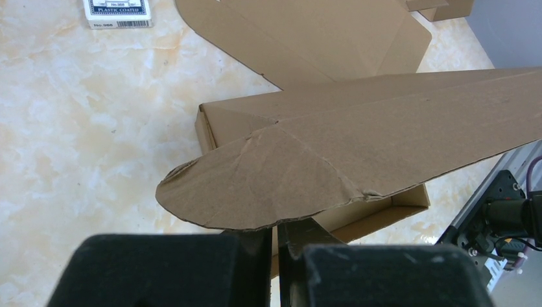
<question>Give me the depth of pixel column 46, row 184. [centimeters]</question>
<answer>28.1</answer>
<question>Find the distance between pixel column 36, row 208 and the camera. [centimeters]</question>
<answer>27.6</answer>
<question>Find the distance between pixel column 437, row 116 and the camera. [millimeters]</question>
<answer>135</answer>
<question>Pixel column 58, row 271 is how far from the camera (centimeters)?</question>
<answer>27.4</answer>
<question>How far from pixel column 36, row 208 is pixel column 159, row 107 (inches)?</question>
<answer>6.1</answer>
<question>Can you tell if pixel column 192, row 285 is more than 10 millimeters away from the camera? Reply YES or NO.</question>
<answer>YES</answer>
